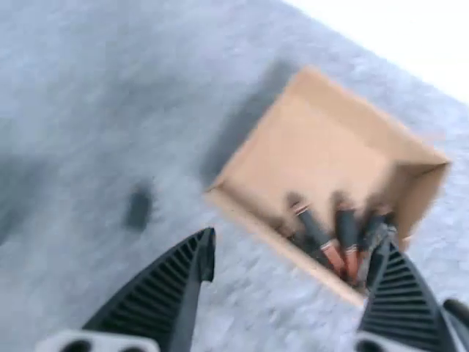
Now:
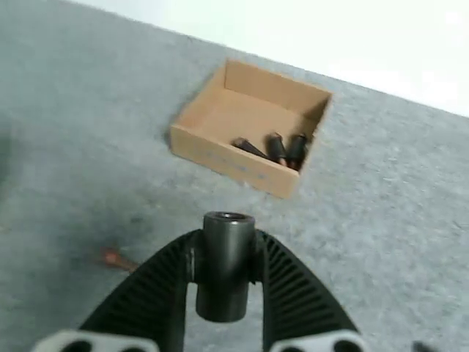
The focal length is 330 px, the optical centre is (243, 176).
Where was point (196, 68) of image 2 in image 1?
[258, 55]
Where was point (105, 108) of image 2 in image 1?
[129, 116]
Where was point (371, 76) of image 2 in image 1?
out of view
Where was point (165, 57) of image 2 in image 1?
[218, 29]
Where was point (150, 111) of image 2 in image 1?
[187, 128]
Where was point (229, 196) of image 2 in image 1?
[271, 283]
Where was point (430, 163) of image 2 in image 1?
out of view
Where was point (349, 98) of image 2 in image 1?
[465, 141]
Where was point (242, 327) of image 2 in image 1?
out of view
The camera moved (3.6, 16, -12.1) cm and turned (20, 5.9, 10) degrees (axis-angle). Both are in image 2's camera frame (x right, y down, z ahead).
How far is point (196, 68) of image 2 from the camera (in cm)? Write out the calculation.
Match in image 1: (258, 55)
Lens distortion: small
With the camera's turn undone = (258, 55) rotated by (-20, -5.9, -10) degrees = (214, 177)
Shift in y = 177 - 68 = 109 px
Pixels from centre = 177 - 176 = 1 px
Depth = (focal length × move down - pixels from centre × move ahead) / shift = (330 × 16 - 1 × (-12.1)) / 109 = (5280 - (-12.1)) / 109 = 5292.1 / 109 = 48.6 cm
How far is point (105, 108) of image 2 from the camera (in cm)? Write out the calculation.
Match in image 1: (129, 116)
Lens distortion: small
With the camera's turn undone = (129, 116) rotated by (-20, -5.9, -10) degrees = (89, 257)
Shift in y = 257 - 108 = 149 px
Pixels from centre = 257 - 176 = 81 px
Depth = (focal length × move down - pixels from centre × move ahead) / shift = (330 × 16 - 81 × (-12.1)) / 149 = (5280 - (-980.1)) / 149 = 6260.1 / 149 = 42.0 cm
